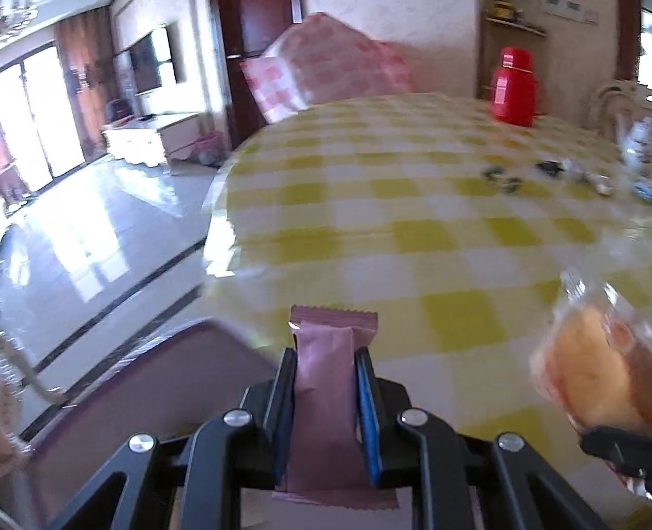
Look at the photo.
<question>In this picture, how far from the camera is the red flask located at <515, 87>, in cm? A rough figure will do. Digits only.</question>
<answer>68</answer>
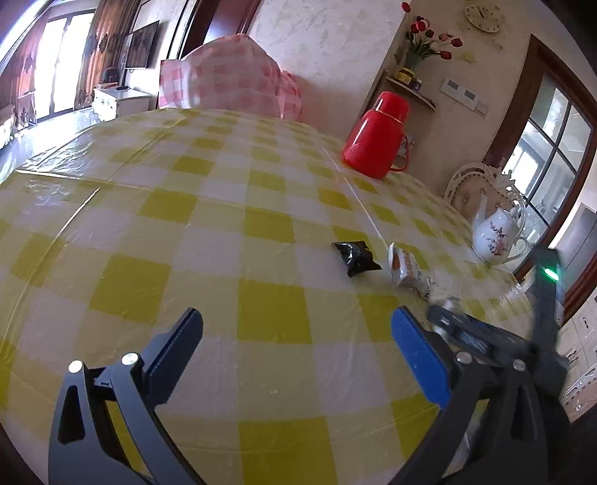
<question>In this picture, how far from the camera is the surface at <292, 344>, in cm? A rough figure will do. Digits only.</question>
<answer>16</answer>
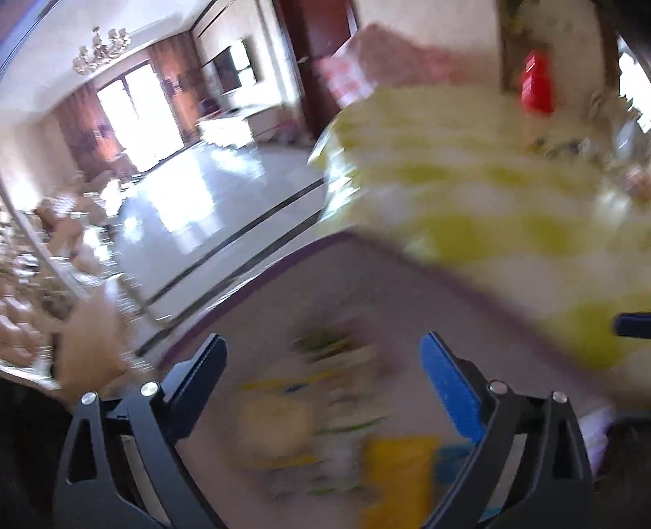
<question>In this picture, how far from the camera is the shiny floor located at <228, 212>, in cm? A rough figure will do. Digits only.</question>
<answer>191</answer>
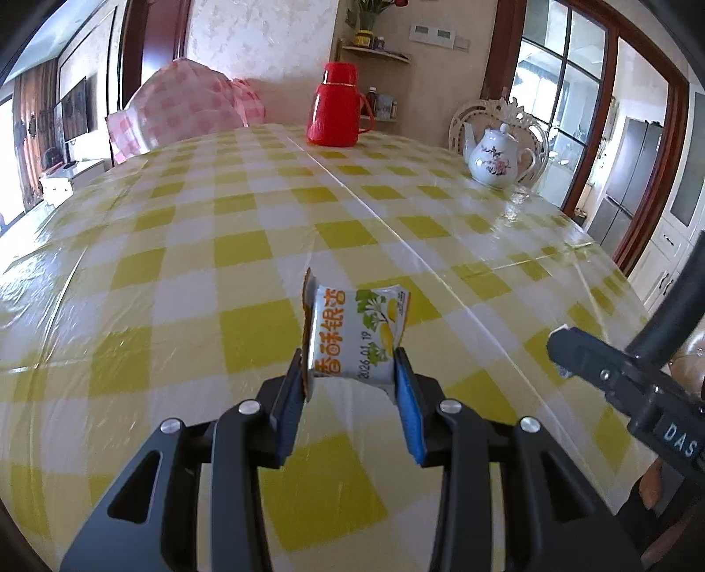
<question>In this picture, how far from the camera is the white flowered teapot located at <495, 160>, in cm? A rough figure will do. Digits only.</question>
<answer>52</answer>
